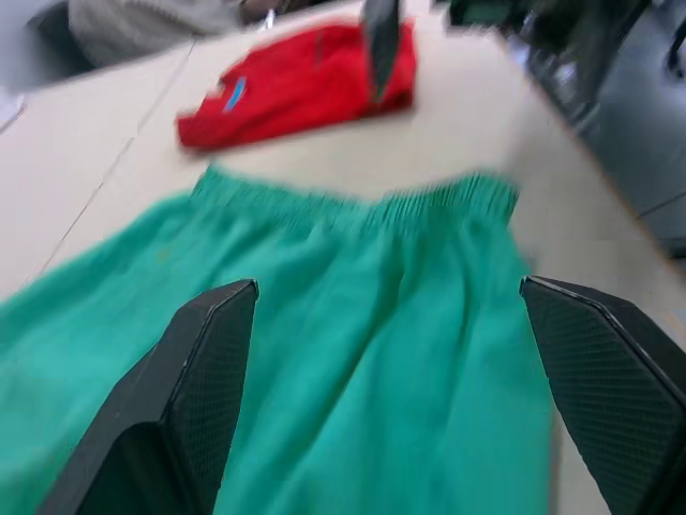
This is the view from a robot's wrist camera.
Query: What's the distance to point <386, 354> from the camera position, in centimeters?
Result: I'd estimate 18.3 cm.
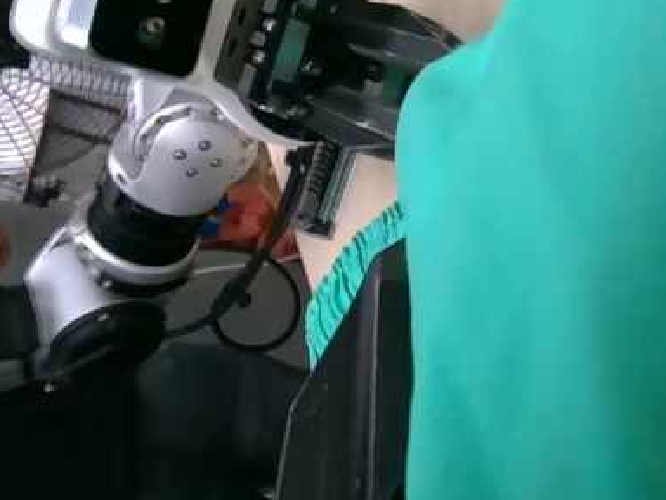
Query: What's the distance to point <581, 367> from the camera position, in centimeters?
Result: I'd estimate 7.0 cm.
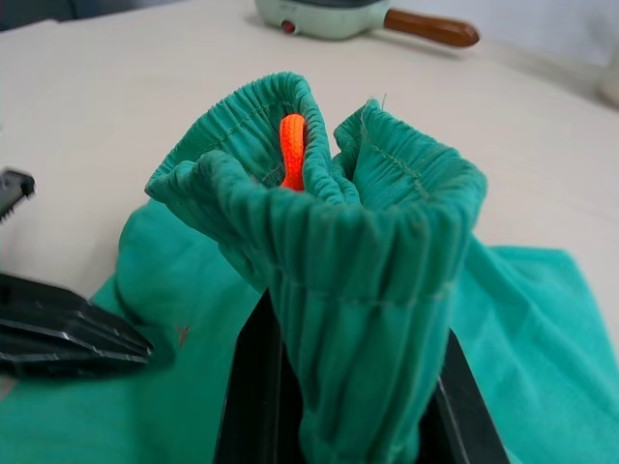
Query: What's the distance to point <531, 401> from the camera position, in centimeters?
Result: I'd estimate 14.7 cm.
